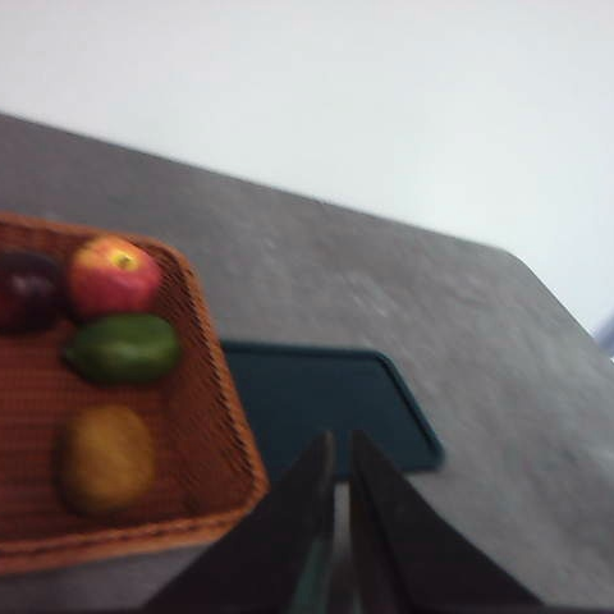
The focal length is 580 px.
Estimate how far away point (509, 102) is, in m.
0.975
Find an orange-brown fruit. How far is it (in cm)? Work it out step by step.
Position in the image: (109, 456)
Edge pixels: (107, 404), (107, 513)
Size in the image = 513 - 404 = 109 px
Real size: about 6.7 cm
Depth = focal length * real size / size in the image = 580 * 6.7 / 109 = 35.7 cm
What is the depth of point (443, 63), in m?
0.870
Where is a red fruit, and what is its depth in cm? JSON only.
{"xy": [114, 271], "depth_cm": 45.4}
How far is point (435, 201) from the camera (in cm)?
108.0
